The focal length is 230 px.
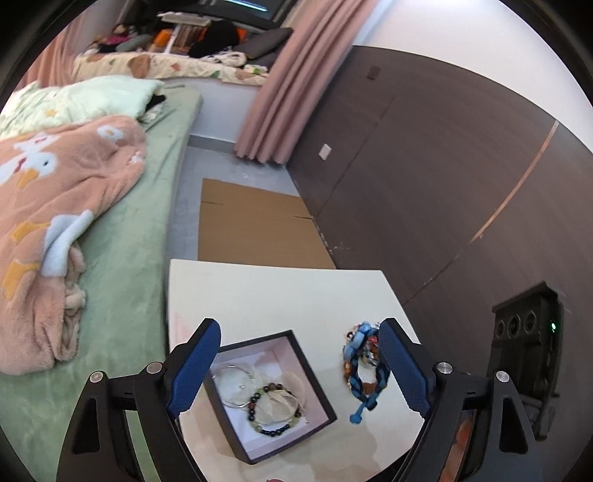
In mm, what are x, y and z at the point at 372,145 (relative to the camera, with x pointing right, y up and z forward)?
(373, 565, 1012)

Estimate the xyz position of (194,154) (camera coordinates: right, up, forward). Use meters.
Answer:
(-0.734, 0.731, 1.376)

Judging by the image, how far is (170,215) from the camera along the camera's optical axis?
396 mm

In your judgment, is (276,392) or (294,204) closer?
(276,392)

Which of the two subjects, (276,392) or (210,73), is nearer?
(276,392)

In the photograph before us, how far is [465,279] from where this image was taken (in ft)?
2.014

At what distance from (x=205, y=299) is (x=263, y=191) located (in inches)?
48.40

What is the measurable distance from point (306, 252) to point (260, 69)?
1.310m

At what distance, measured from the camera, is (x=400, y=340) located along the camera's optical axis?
89 millimetres

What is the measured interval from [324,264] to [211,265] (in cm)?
89.4

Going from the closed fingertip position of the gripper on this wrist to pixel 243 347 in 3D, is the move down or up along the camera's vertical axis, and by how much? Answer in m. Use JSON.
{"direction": "down", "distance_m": 0.058}

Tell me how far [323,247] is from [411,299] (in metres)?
0.606

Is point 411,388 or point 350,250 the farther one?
point 350,250

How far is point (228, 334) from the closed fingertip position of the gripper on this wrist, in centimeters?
17.6

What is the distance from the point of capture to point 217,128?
1410mm

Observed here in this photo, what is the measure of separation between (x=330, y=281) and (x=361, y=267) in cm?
66.6

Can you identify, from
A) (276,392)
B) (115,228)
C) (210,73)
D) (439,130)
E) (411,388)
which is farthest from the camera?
(210,73)

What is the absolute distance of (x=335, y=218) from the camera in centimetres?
123.3

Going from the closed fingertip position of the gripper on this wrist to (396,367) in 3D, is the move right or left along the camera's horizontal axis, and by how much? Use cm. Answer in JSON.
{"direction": "right", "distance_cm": 4.4}

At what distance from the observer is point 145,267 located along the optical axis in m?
0.274

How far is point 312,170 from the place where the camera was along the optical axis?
1466mm

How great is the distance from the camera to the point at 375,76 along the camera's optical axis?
956 mm

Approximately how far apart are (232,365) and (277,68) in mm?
1571

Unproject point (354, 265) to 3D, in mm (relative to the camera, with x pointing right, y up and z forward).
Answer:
(274, -38, 1091)

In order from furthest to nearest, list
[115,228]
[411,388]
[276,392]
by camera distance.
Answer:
[115,228] > [276,392] > [411,388]

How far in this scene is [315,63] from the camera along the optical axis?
1.084m

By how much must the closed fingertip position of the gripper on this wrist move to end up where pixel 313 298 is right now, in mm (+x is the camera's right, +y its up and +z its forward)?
(25, -33, 246)
